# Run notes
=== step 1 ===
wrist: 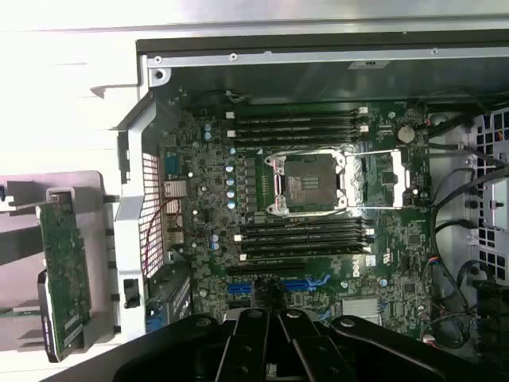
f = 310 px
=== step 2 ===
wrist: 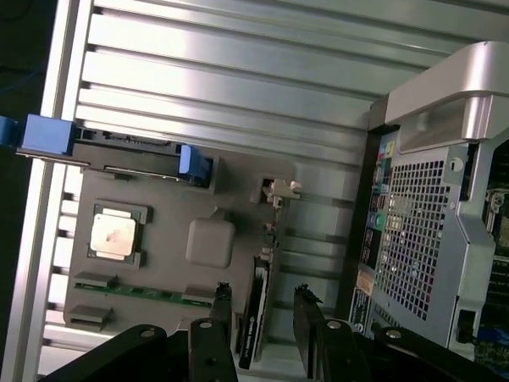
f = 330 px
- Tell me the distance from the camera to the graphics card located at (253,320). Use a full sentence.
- From the lens, the graphics card located at (253,320) is about 27.9 centimeters away.
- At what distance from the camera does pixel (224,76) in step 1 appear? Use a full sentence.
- Measured from the camera, pixel (224,76) in step 1 is 24.0 centimeters away.
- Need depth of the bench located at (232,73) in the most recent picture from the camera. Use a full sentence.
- The estimated depth of the bench located at (232,73) in the most recent picture from the camera is 35.9 centimeters.
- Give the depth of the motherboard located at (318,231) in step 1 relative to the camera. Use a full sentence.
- The distance between the camera and the motherboard located at (318,231) in step 1 comes out to 36.0 centimeters.
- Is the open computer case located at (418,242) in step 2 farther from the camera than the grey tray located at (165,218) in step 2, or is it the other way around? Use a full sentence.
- Of the open computer case located at (418,242) in step 2 and the grey tray located at (165,218) in step 2, the camera is farther from the grey tray.
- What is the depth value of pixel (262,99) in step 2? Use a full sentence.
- The distance between the lens and pixel (262,99) in step 2 is 35.9 centimeters.
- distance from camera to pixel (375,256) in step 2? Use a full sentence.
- In camera coordinates, pixel (375,256) in step 2 has a depth of 31.4 centimeters.
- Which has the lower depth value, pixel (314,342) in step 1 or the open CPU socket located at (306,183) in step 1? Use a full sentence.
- Of pixel (314,342) in step 1 and the open CPU socket located at (306,183) in step 1, the one in front from the camera's view is pixel (314,342) in step 1.
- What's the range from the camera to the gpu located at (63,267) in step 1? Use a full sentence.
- As far as I can tell, the gpu located at (63,267) in step 1 is 31.2 centimeters from the camera.
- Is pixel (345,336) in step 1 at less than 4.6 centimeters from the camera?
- no
